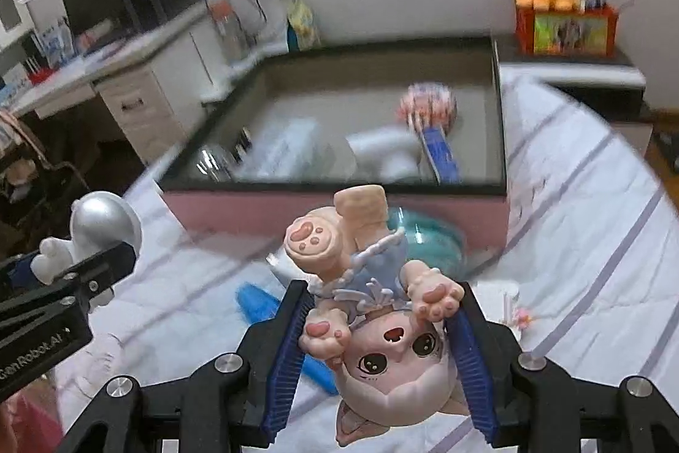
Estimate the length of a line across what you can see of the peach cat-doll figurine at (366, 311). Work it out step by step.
True span ≈ 4.4 cm
Opposite edges: (304, 328), (461, 286)
Apparent span = √((461 − 304)² + (328 − 286)²) = 163 px
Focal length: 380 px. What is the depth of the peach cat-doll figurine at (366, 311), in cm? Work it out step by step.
Distance = focal length × true span / apparent span = 380 × 4.4 / 163 = 10.3 cm
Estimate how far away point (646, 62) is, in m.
1.168
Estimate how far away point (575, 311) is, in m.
0.199
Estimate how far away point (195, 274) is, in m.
0.276
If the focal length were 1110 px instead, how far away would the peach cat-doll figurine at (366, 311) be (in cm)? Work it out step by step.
Distance = focal length × true span / apparent span = 1110 × 4.4 / 163 = 30.0 cm
